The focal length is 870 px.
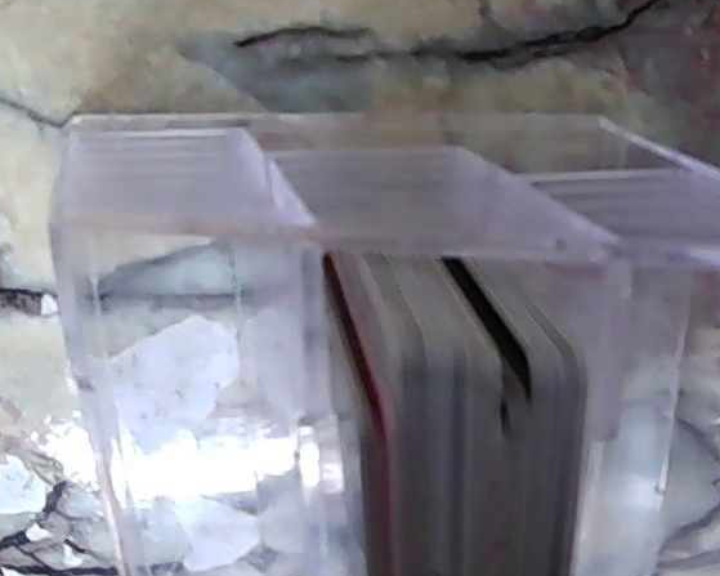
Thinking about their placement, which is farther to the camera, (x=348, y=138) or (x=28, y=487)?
(x=28, y=487)

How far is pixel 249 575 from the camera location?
0.577 feet

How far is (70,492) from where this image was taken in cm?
17.4

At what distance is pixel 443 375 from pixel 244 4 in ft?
0.278

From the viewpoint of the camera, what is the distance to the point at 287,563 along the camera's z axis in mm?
173

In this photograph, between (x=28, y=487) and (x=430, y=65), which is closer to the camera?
(x=430, y=65)

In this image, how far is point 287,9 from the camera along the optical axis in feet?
0.442

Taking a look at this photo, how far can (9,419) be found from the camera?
0.551 feet

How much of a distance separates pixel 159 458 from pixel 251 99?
0.240 ft

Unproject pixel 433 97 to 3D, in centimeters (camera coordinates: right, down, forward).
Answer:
(1.2, -3.1, 13.8)

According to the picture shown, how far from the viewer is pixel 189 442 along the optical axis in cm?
16.4

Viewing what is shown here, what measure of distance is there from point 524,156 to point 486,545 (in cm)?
7.8

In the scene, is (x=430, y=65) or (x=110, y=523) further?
(x=110, y=523)

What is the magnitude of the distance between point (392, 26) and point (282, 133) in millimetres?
25

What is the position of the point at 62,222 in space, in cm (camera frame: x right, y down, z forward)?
(-5.3, -1.0, 14.8)

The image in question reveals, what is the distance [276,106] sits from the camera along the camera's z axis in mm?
141

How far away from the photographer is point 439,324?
79mm
